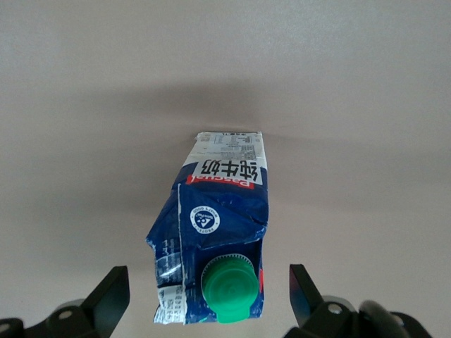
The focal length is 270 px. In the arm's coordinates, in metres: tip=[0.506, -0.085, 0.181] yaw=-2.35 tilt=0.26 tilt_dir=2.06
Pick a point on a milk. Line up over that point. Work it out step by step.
Milk: at (215, 232)
Spot straight below the gripper: (209, 269)
Error right in the picture ≈ 0.004 m
Error up in the picture ≈ 0.027 m
Picture right, in the arm's axes = (cos(yaw), sin(yaw)) = (cos(-2.35), sin(-2.35)) = (-0.703, -0.711)
Picture up, in the arm's axes = (-sin(yaw), cos(yaw)) = (0.711, -0.703)
Move = error right × picture right + error up × picture up = 0.004 × (-0.703, -0.711) + 0.027 × (0.711, -0.703) = (0.016, -0.022) m
New position = tip + move = (0.506, -0.085) + (0.016, -0.022) = (0.522, -0.107) m
Length of the move = √(0.016² + (-0.022)²) = 0.027 m
Lined up already (within 0.02 m)? 0.027 ≥ 0.02, so no
